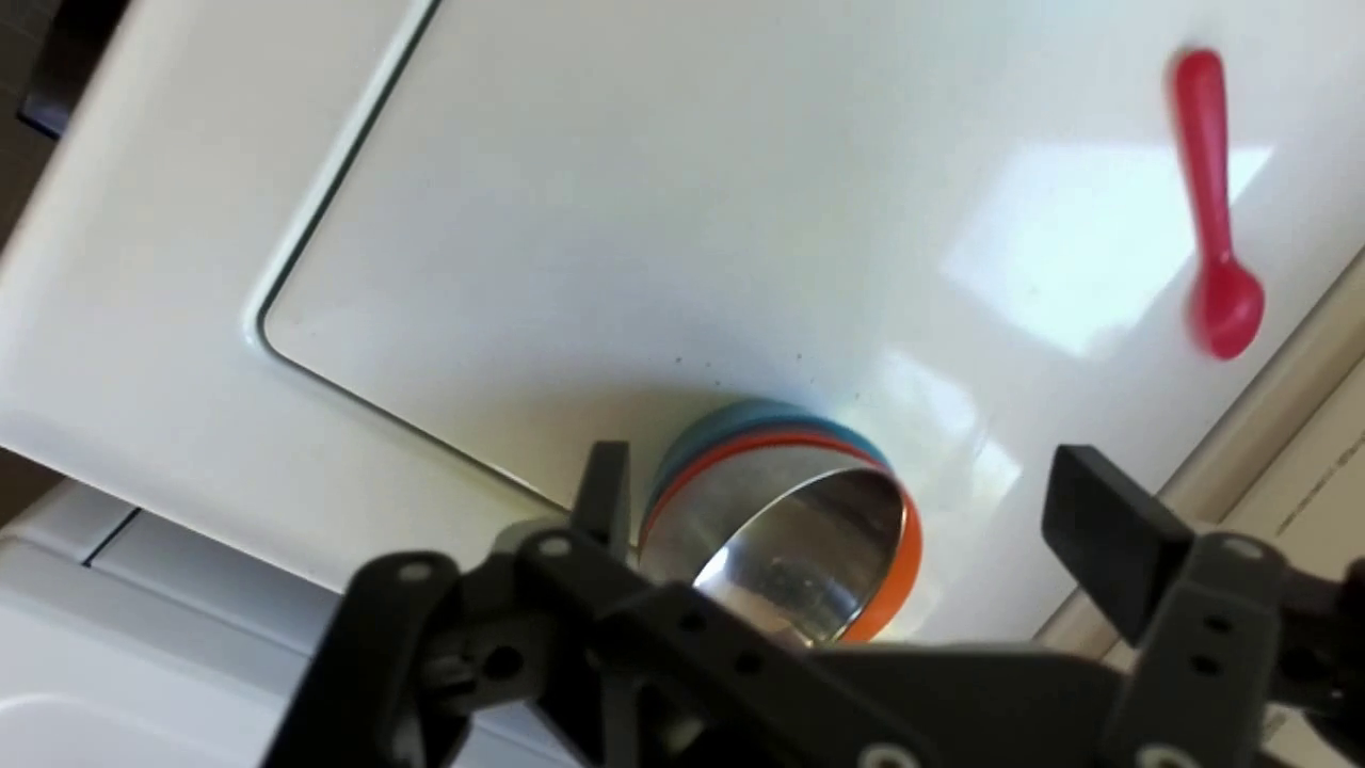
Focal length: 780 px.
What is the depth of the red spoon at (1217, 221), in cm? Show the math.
Actual size ≈ 15.5 cm
Opposite edges: (1204, 48), (1228, 359)
Apparent size = √((1228 − 1204)² + (359 − 48)²) = 312 px
Depth = focal length × actual size / apparent size = 780 × 15.5 / 312 = 38.8 cm
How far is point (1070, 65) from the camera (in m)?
0.339
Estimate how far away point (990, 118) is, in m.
0.341
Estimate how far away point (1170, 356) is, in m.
0.401
